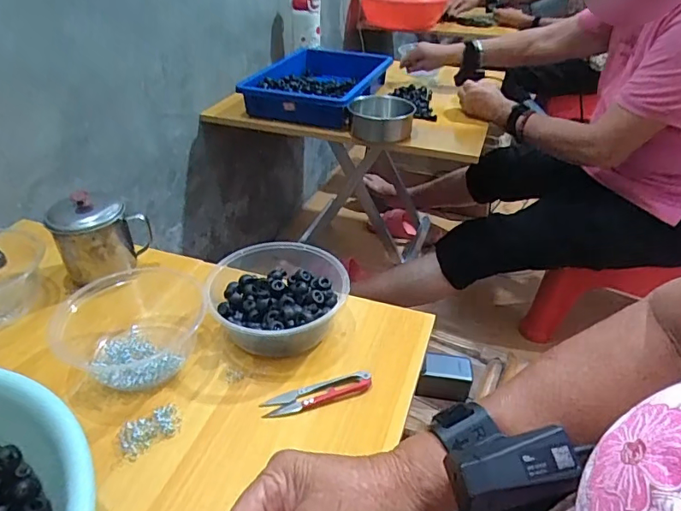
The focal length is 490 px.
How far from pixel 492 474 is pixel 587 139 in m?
0.799

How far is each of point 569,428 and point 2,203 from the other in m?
0.716

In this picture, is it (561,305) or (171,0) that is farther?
(561,305)

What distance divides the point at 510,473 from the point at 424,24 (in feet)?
5.563

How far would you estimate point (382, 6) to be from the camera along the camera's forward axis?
155.9 cm

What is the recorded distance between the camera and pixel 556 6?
199.2 centimetres

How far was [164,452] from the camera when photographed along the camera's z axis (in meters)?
0.409

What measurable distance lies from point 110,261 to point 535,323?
104.0cm

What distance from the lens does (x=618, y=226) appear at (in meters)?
0.944

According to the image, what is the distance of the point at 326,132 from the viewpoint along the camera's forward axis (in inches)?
37.72

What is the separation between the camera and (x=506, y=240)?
3.374 ft

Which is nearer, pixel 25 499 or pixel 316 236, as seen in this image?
pixel 25 499

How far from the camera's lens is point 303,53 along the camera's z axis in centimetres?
116.1

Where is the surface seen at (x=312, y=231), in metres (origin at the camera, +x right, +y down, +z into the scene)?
(-0.080, -0.069, 1.420)

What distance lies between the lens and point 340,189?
1.881 metres

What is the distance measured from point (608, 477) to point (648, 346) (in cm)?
13.4

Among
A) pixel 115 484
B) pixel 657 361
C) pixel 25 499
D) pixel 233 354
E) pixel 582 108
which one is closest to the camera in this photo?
pixel 657 361

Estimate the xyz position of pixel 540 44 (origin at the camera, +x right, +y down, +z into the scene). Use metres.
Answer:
(0.455, -0.480, 1.121)

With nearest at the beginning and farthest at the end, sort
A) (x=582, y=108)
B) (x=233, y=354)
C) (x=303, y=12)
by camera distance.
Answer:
(x=233, y=354), (x=303, y=12), (x=582, y=108)

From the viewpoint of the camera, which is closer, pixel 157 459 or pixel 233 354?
pixel 157 459

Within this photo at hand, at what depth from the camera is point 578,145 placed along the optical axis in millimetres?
900

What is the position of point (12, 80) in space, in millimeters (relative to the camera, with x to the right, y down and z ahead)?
(-435, -231, 652)

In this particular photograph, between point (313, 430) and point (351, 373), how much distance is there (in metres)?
0.062
